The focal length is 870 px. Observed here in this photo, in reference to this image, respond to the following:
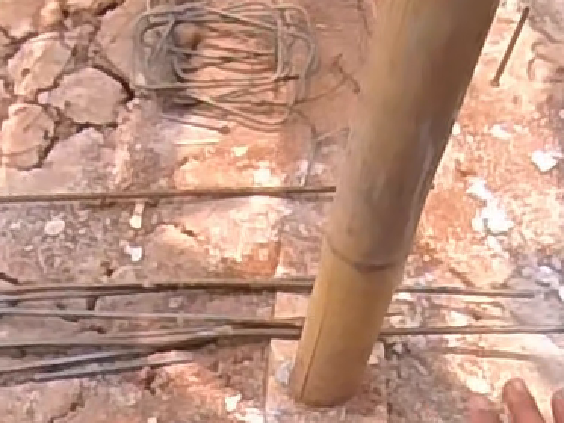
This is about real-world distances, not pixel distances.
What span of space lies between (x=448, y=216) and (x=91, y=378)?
48.1 cm

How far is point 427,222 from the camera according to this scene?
3.506 feet

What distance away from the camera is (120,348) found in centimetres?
90.5

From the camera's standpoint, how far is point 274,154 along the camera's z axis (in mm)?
1080

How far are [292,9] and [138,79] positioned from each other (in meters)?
0.26

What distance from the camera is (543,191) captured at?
1.18 m

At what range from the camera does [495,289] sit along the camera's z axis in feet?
3.37

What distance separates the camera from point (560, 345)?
100.9cm

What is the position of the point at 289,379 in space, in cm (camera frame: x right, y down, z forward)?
(0.7, 16.5, 84.4)

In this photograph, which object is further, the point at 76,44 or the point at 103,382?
the point at 76,44

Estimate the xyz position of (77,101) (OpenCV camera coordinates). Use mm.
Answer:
(-267, -143, 1127)

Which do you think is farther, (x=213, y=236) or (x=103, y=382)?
(x=213, y=236)

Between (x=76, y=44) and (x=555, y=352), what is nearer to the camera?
(x=555, y=352)

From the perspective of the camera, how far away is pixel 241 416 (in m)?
0.83

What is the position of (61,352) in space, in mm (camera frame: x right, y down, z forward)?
(-235, 151, 910)

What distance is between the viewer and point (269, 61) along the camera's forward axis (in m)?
1.16

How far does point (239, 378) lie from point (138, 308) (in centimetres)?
14.2

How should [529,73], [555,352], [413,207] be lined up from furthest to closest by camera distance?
1. [529,73]
2. [555,352]
3. [413,207]

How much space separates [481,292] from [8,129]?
2.038 ft

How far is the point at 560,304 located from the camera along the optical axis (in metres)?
1.06

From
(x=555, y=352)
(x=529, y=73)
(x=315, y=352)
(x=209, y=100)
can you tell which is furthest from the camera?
(x=529, y=73)

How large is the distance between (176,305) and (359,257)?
326 mm

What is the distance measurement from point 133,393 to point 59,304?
148 mm
